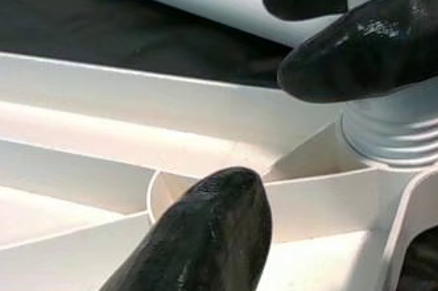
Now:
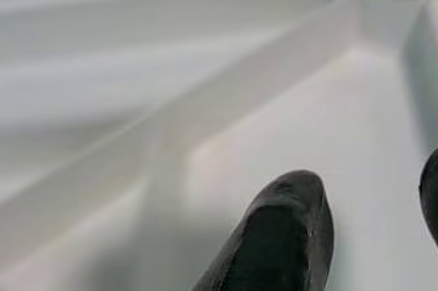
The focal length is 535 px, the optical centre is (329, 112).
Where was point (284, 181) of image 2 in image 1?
on the gripper
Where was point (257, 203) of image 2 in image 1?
on the gripper
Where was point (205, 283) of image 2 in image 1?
on the gripper
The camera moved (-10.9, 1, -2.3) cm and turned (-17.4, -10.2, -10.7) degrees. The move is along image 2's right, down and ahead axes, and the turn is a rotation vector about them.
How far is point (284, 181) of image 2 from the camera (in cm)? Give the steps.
Same point in image 1: it moves with the camera, so can't triangulate
Depth by eye: about 8.8 cm
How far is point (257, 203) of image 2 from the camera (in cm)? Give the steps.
Same point in image 1: it moves with the camera, so can't triangulate
Depth by eye: about 8.2 cm
